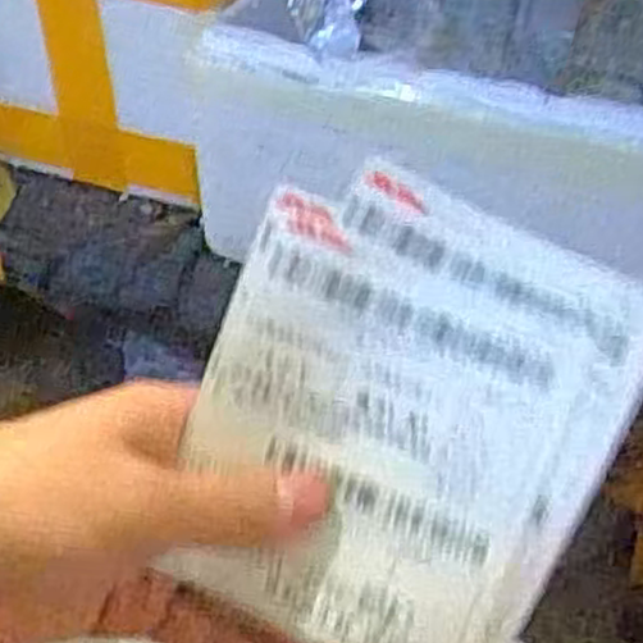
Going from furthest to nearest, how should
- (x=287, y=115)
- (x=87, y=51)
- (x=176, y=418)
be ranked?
(x=87, y=51)
(x=287, y=115)
(x=176, y=418)

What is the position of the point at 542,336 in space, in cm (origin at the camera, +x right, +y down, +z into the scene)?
(6.4, 0.4, 30.6)

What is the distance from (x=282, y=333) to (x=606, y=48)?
30.0 cm

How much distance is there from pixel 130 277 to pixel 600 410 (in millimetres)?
356

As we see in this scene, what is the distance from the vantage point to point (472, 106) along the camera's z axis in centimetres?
45.6

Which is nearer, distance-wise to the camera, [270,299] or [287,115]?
[270,299]

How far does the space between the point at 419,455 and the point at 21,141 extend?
425 mm

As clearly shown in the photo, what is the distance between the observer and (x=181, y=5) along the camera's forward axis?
1.711 ft

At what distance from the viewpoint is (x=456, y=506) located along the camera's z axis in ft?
0.99

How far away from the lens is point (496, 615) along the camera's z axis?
0.968 ft

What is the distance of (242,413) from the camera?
1.004ft

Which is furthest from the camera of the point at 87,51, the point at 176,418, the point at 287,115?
the point at 87,51

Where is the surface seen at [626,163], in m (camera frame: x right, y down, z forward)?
(0.129, -0.067, 0.440)

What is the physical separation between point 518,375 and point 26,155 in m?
0.44

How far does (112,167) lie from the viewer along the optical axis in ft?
2.04

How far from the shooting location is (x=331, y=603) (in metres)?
0.30

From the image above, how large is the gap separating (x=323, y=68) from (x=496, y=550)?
25.8 centimetres

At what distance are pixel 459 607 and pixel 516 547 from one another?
0.076 ft

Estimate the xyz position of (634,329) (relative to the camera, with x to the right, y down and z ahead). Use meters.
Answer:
(0.089, 0.002, 0.302)

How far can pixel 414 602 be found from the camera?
29.8 centimetres

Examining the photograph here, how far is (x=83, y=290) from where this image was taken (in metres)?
0.60

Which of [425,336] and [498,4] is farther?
[498,4]

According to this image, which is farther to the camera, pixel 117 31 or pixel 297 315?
pixel 117 31
